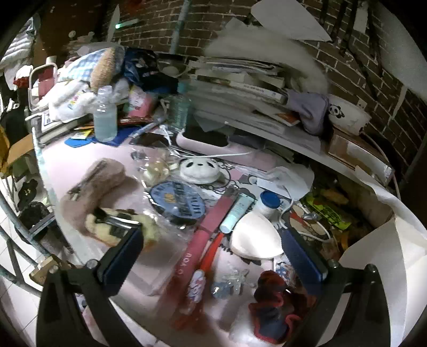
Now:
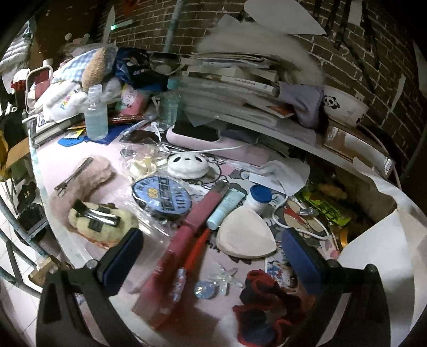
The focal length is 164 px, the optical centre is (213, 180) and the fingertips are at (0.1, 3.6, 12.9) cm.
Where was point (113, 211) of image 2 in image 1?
[134, 217]
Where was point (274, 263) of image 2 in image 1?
[282, 264]
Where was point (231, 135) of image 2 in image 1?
[239, 140]
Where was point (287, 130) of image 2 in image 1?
[293, 137]
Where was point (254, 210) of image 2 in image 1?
[263, 215]
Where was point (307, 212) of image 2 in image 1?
[311, 216]
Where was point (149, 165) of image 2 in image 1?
[161, 169]
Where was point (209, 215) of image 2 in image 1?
[222, 220]
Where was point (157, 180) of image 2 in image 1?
[172, 185]
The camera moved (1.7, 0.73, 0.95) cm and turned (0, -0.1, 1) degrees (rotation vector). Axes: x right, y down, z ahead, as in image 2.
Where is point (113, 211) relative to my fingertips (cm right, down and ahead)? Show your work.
Match in image 1: (134, 217)
Lens distortion: too large to triangulate
Depth ≈ 11.8 cm
Right of the camera ≈ -8.4 cm
Down from the camera ≈ 2.6 cm
Offset = (right, down, depth) - fingertips = (-8.4, 2.6, 11.8) - (0.1, 3.6, 12.9) = (-8.5, -1.0, -1.1) cm
Is that point where the fingertips would close? no
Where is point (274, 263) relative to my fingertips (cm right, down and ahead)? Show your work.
Match in image 1: (282, 264)
Lens distortion: too large to triangulate
Depth ≈ 15.7 cm
Right of the camera ≈ 6.8 cm
Down from the camera ≈ 9.2 cm
Offset = (right, down, depth) - fingertips = (6.8, 9.2, 15.7) - (0.1, 3.6, 12.9) = (6.7, 5.6, 2.8) cm
Is that point where the fingertips would close? no
